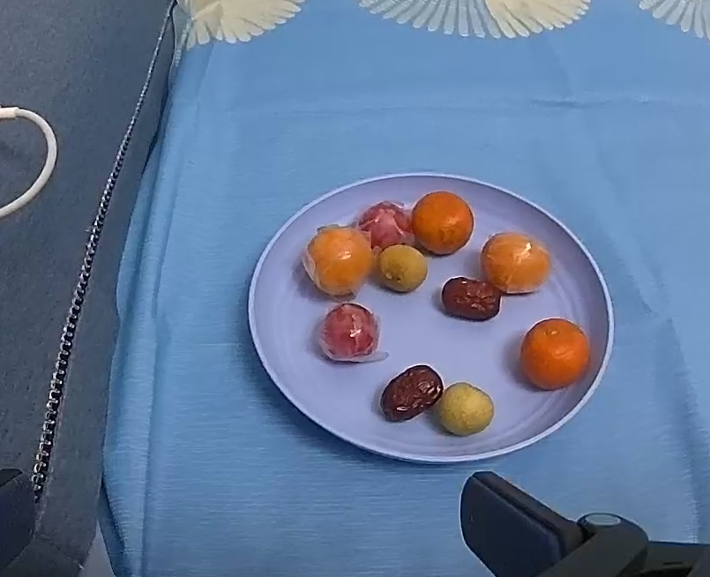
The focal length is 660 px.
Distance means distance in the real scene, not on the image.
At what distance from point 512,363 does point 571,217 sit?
0.433ft

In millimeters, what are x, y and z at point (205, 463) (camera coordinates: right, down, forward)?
(-73, 87, 311)

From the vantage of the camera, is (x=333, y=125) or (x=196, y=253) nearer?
(x=196, y=253)

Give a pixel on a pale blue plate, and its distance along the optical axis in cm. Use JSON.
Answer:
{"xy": [581, 276], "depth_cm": 36.8}

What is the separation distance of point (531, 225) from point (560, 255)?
28 millimetres

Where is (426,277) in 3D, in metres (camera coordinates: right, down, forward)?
(0.042, -0.007, 0.386)

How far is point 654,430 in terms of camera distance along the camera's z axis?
1.049ft

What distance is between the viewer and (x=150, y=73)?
1.611ft

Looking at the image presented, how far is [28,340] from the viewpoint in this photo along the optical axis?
0.28m

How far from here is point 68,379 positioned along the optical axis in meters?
0.29

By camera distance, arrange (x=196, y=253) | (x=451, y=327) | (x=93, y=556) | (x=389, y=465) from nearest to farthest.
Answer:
(x=93, y=556)
(x=389, y=465)
(x=451, y=327)
(x=196, y=253)

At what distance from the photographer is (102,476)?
29.1cm

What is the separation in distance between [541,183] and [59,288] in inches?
12.67

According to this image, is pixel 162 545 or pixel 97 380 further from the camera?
pixel 97 380

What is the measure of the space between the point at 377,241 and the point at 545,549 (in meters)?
0.29

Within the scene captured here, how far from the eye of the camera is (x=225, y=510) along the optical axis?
297 mm

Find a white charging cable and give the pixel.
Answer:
[50,158]

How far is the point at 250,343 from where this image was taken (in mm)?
358

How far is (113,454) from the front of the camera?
0.30 m
